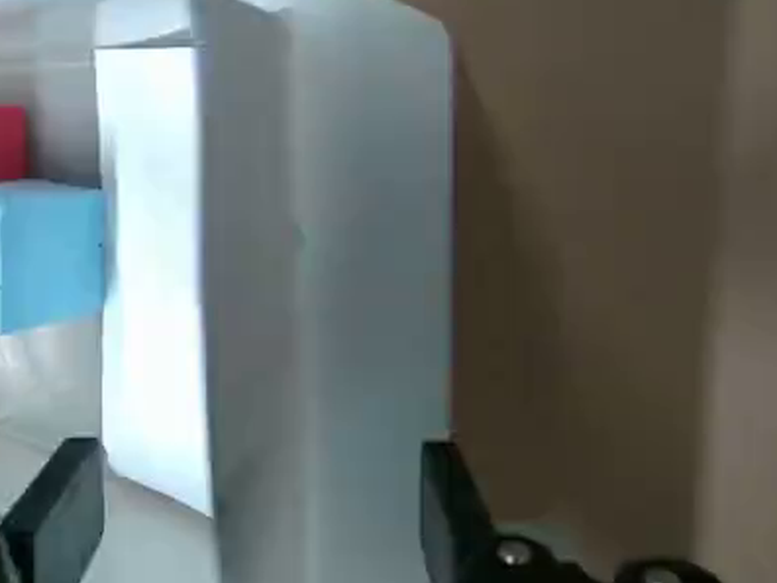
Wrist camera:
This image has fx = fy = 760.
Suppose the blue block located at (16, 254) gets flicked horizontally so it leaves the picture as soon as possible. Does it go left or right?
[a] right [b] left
b
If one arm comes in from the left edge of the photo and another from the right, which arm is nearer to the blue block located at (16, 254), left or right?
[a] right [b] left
b
